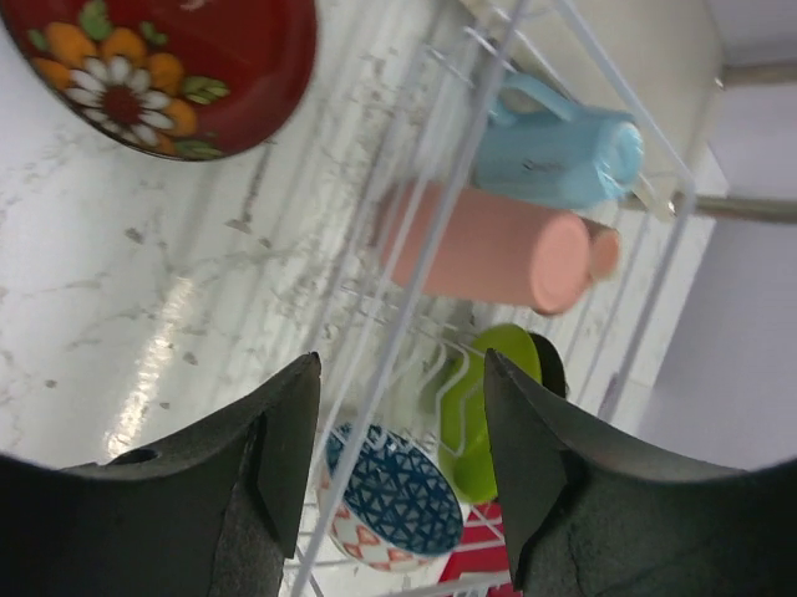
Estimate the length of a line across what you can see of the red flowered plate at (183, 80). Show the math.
Physical size ≈ 13.4 cm
Edge pixels: (45, 80), (308, 80)
Size in pixels = 308 - 45 = 263 px
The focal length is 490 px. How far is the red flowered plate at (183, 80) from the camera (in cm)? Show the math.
Depth = focal length × physical size / size in pixels = 490 × 13.4 / 263 = 25.0 cm
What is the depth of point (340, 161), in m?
0.349
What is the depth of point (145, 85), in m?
0.256
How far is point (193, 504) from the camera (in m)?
0.062
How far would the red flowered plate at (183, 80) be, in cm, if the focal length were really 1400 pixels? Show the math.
Depth = focal length × physical size / size in pixels = 1400 × 13.4 / 263 = 71.3 cm
